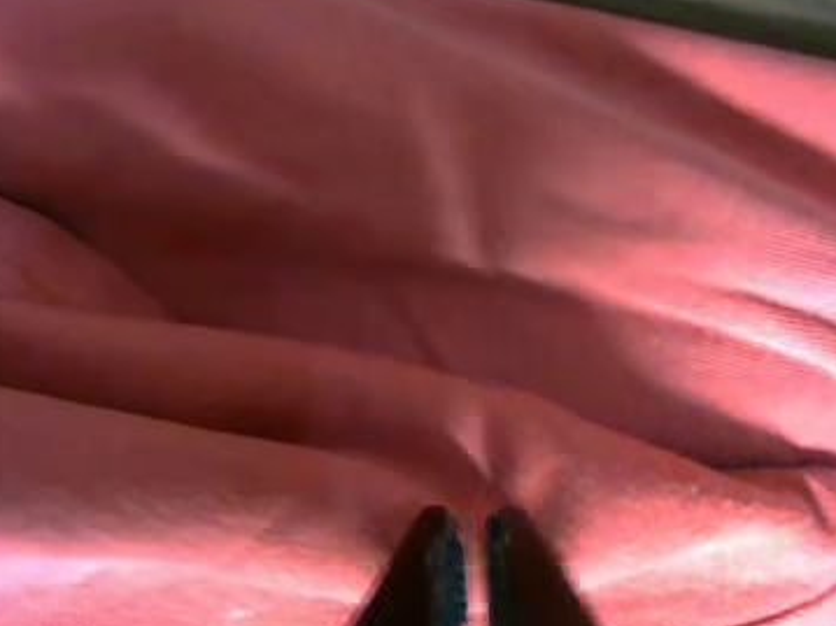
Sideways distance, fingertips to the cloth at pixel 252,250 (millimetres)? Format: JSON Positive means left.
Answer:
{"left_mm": 33}
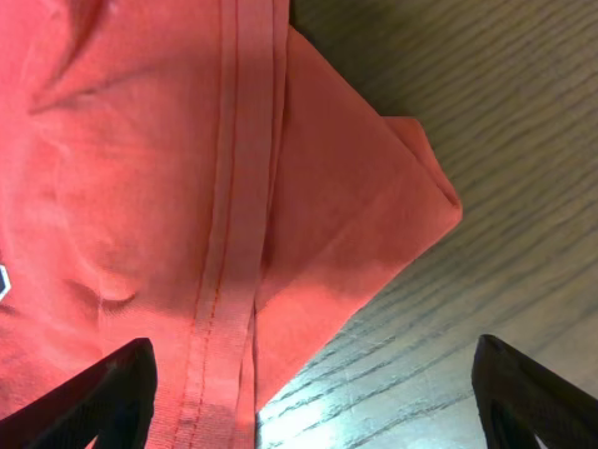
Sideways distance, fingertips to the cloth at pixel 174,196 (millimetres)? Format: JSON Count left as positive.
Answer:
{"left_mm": 52}
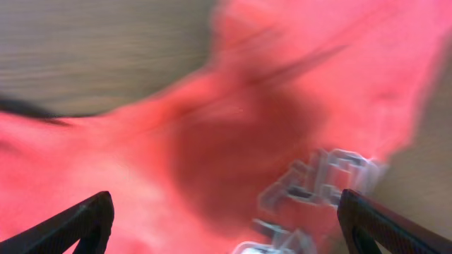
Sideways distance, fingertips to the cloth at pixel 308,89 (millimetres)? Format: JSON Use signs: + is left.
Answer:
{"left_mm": -83}
